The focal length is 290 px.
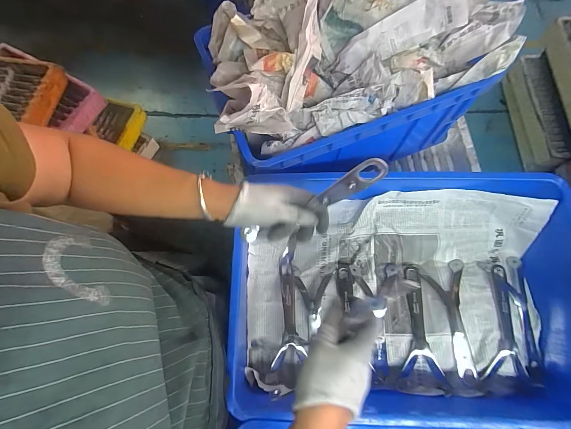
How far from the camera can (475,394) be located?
0.45 m

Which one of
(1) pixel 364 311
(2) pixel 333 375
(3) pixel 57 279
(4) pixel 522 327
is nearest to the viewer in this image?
(3) pixel 57 279

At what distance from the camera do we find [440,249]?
1.733 ft

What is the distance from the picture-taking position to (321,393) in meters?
0.26

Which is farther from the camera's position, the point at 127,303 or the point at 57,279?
the point at 127,303

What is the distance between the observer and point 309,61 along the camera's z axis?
490 millimetres

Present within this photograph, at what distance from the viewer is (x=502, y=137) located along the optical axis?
1.35 m

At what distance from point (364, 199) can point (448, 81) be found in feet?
0.91

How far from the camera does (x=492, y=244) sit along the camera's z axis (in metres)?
0.52

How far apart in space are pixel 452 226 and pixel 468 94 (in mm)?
254

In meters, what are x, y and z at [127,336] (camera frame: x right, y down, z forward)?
(-0.116, 0.090, 0.214)

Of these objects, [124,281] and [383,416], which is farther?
[383,416]

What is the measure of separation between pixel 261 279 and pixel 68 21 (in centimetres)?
213.1

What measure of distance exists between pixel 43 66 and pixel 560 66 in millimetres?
2020

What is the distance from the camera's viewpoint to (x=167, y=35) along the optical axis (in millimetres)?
1756

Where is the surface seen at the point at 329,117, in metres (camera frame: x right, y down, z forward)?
(0.079, -0.172, 0.516)

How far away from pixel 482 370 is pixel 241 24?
0.69 meters

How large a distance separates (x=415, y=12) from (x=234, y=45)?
31.8 cm

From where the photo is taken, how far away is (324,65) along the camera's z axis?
578mm

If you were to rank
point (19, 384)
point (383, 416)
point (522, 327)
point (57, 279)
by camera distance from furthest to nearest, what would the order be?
point (522, 327) → point (383, 416) → point (57, 279) → point (19, 384)

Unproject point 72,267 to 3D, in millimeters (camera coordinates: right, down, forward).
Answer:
(-150, 37, 205)

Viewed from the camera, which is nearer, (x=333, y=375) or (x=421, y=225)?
(x=333, y=375)

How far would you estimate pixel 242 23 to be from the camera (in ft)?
1.58
